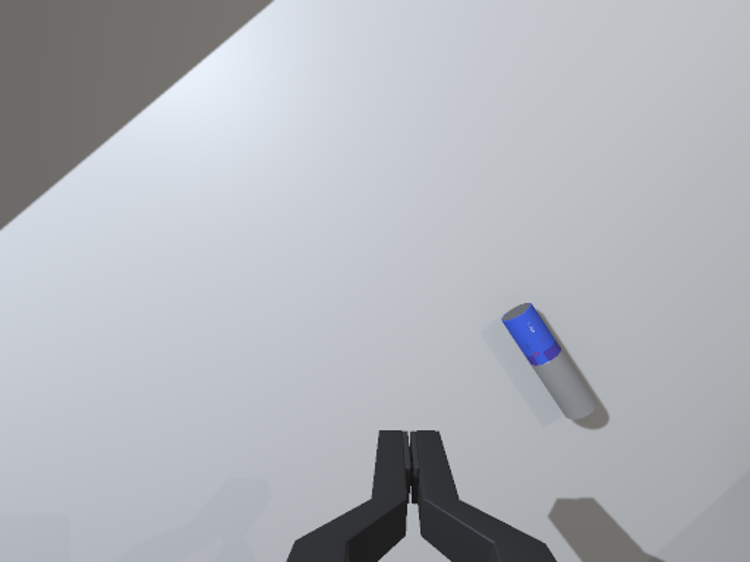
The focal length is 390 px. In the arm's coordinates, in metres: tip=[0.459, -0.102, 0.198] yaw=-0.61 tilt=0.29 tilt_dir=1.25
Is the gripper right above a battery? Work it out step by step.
Battery: pixel (550, 362)
Going straight down, the gripper lands at: (410, 354)
Error right in the image ≈ 0.073 m
Error up in the image ≈ 0.005 m, after correcting for the viewing angle (in raw pixels, the point is below the landing spot)
Image right, in the arm's axes = (cos(yaw), sin(yaw)) = (cos(-0.61), sin(-0.61)) = (0.820, -0.573)
Image up, in the arm's axes = (-sin(yaw), cos(yaw)) = (0.573, 0.820)
Move = error right · image right + error up · image up = 0.073 · (0.820, -0.573) + 0.005 · (0.573, 0.820) = (0.063, -0.038) m
Target = tip + move = (0.459, -0.102) + (0.063, -0.038) = (0.522, -0.140) m
Distance to move = √(0.063² + (-0.038)²) = 0.074 m
Lined up (within 0.02 m)? 0.074 ≥ 0.02, so no
